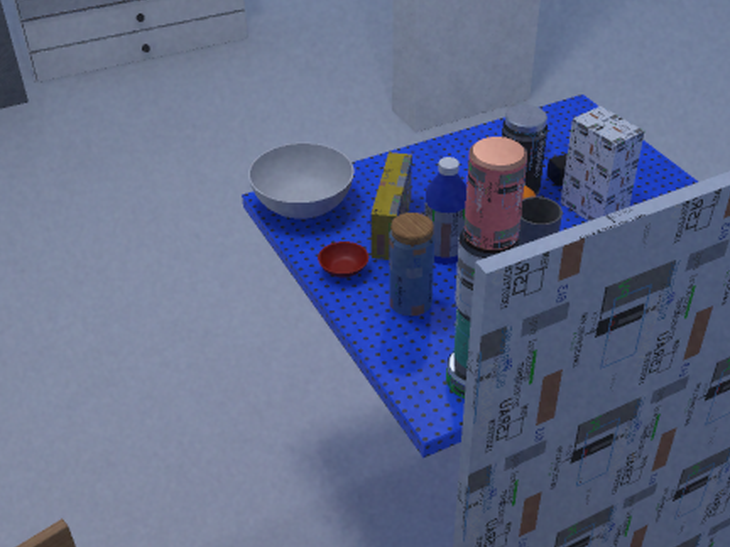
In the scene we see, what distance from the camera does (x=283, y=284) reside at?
254.1cm

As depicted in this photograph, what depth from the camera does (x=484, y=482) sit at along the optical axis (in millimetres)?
1168

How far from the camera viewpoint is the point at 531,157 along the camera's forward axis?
5.279 ft

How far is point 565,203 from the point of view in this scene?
1.659 meters

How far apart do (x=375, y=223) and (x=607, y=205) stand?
38.2 cm

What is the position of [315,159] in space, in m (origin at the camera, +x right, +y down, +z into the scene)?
(-0.085, -0.196, 1.706)

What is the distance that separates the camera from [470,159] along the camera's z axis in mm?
1113

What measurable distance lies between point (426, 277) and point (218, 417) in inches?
37.13

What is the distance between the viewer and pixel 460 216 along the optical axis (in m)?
1.496

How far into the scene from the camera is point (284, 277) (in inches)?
100.84

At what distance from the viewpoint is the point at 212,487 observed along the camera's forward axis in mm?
2058

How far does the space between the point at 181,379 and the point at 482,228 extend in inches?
51.46

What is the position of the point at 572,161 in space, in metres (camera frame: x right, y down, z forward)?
(0.338, -0.184, 1.602)

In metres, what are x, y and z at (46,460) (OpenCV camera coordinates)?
(-0.674, 0.395, 2.121)

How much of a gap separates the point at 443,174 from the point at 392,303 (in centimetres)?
20.4

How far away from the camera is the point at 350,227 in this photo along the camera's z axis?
1.626 metres

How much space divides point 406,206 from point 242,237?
1.139m

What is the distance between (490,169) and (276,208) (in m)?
0.573
